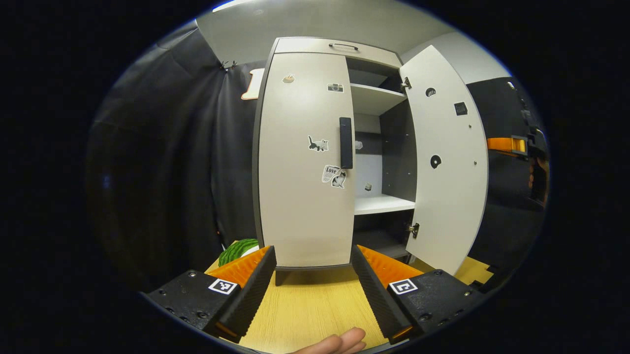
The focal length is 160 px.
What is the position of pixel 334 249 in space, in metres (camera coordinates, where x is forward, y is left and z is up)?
(0.418, -0.057, -0.230)

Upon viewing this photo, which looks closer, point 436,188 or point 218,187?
point 436,188

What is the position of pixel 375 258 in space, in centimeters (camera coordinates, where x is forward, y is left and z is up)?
(11.2, -5.1, -7.6)

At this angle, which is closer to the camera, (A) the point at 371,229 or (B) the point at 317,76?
(B) the point at 317,76

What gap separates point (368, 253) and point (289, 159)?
1.014 feet

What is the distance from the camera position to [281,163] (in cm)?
37.7

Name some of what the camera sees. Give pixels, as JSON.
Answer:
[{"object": "cabinet", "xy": [339, 46]}, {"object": "table", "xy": [310, 314]}]

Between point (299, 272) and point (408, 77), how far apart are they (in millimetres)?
954

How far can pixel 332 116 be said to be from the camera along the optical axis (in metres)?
0.382

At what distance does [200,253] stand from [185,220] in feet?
0.755

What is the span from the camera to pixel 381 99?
490 mm

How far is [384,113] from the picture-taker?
2.040 ft

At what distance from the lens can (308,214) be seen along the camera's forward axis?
15.60 inches

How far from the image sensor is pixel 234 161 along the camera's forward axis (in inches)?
30.18

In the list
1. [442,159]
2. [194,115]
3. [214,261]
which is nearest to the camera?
[442,159]

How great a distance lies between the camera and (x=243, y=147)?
2.512 ft

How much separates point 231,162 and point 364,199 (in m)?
0.703

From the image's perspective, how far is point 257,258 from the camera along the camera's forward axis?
0.376 feet
